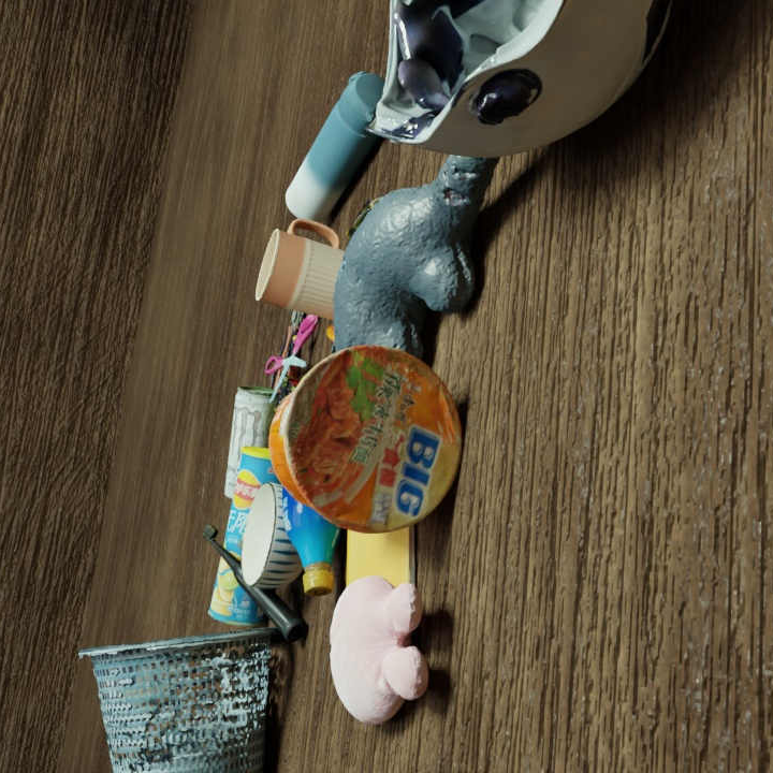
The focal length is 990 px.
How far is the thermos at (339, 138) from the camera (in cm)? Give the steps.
Edges: (377, 75), (296, 218)
Real size across the line of sight: about 20.0 cm
Apparent size = sqrt((377 - 296)^2 + (218 - 75)^2) = 164 px
Distance = focal length * real size / apparent size = 990 * 20.0 / 164 = 120.7 cm
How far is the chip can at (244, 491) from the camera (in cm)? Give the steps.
Edges: (249, 446), (236, 626)
Real size across the line of sight: about 22.2 cm
Apparent size = sqrt((249 - 236)^2 + (626 - 446)^2) = 180 px
Distance = focal length * real size / apparent size = 990 * 22.2 / 180 = 122.1 cm
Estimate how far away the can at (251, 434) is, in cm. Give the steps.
Edges: (247, 386), (230, 497)
Real size across the line of sight: about 14.7 cm
Apparent size = sqrt((247 - 230)^2 + (497 - 386)^2) = 112 px
Distance = focal length * real size / apparent size = 990 * 14.7 / 112 = 129.9 cm
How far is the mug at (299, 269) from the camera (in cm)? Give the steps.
Edges: (313, 221), (291, 310)
Real size across the line of sight: about 10.5 cm
Apparent size = sqrt((313 - 291)^2 + (310 - 221)^2) = 92 px
Distance = focal length * real size / apparent size = 990 * 10.5 / 92 = 113.0 cm
